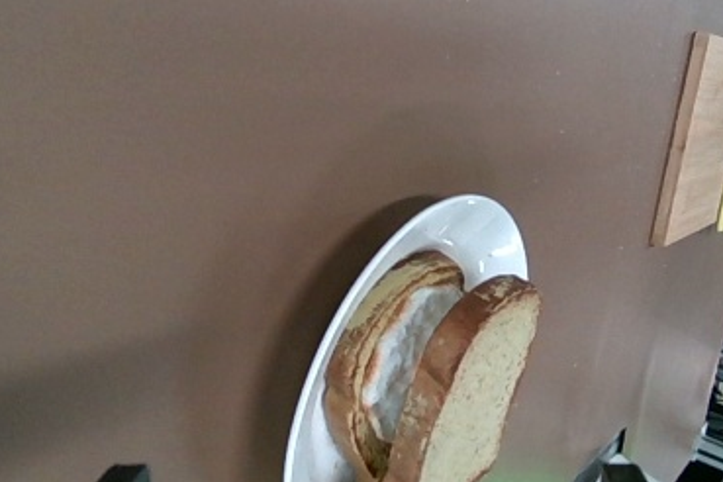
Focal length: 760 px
**The bread seen at (x=447, y=443), relative to the gripper: left side or right side?**
Right

**How far ahead of the fingertips, along the approach axis, is the bread seen at (x=447, y=443)?**
0.213 metres

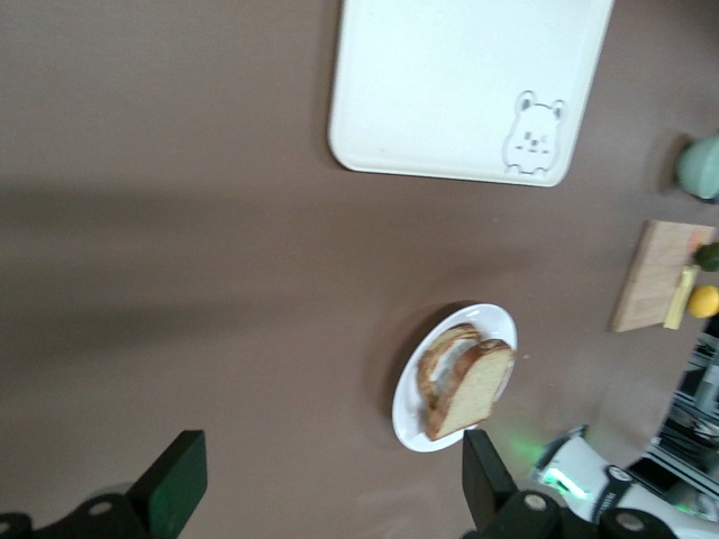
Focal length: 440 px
**The bread seen at (x=478, y=376), relative to the gripper: left side or right side?**
Right

**How far ahead of the fingertips, along the approach axis, is the bread seen at (x=478, y=376)?**
0.369 metres

